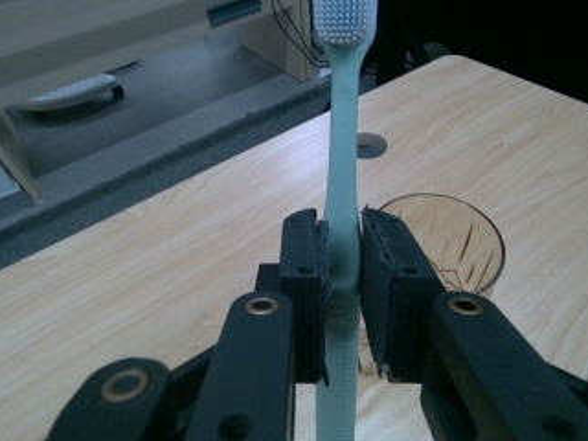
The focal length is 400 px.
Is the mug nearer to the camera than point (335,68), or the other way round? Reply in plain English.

That would be point (335,68).

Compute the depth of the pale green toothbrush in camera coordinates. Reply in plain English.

Depth: 98 millimeters.

